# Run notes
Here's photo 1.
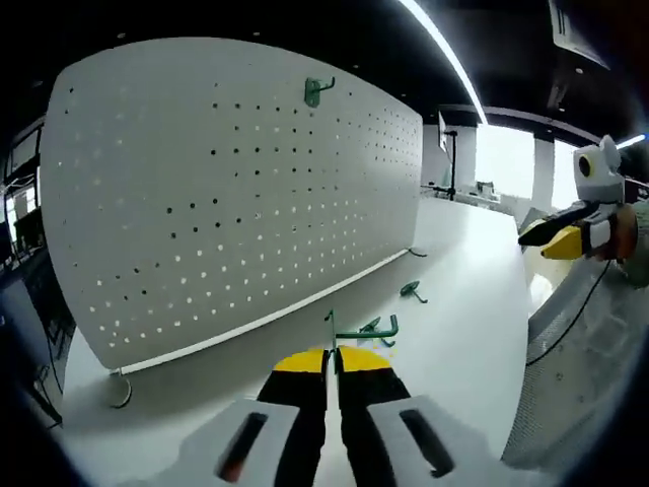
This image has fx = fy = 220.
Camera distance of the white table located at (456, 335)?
25.6 centimeters

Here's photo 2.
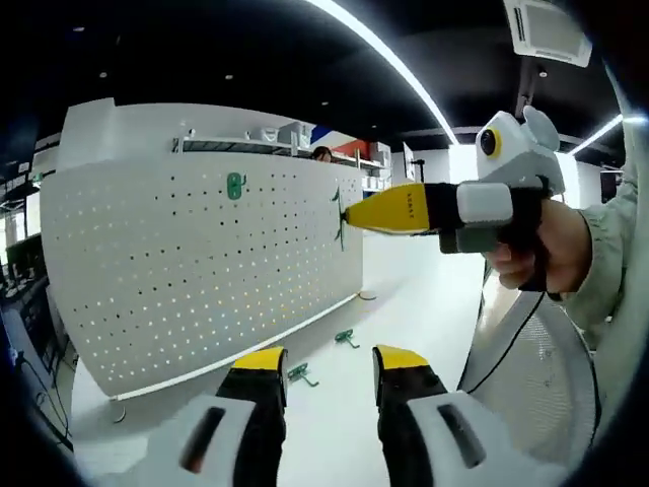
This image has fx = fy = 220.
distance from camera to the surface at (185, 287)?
27.0 centimeters

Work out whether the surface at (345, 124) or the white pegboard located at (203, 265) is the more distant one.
The surface at (345, 124)

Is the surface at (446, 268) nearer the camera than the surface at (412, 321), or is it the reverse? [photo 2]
The surface at (412, 321)

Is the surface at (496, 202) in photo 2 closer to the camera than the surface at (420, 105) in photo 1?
Yes

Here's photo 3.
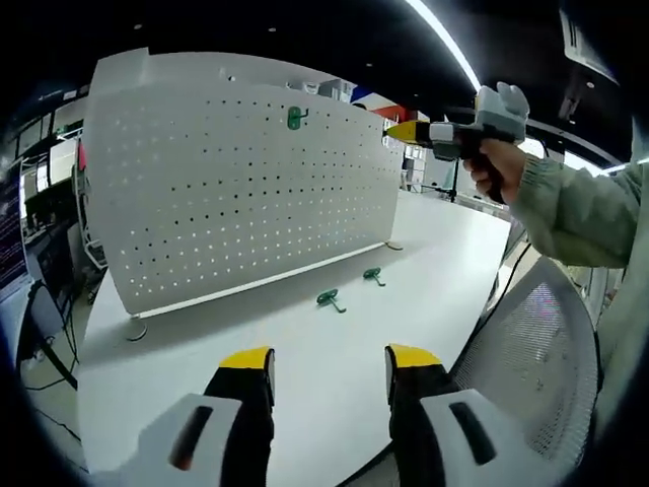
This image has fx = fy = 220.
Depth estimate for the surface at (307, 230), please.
44.2 centimeters

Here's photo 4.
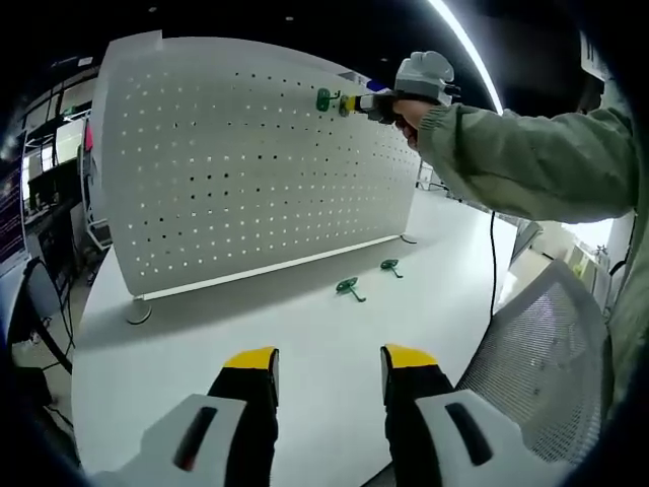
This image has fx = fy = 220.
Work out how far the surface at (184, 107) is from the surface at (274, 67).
14.4 centimeters

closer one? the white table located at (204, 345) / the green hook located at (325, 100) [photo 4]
The white table

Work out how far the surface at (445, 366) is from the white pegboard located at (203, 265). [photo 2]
44.4 centimeters

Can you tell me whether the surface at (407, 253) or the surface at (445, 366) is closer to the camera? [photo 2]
The surface at (445, 366)

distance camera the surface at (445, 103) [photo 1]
363.1 centimeters

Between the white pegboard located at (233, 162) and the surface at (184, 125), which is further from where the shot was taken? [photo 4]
The white pegboard located at (233, 162)

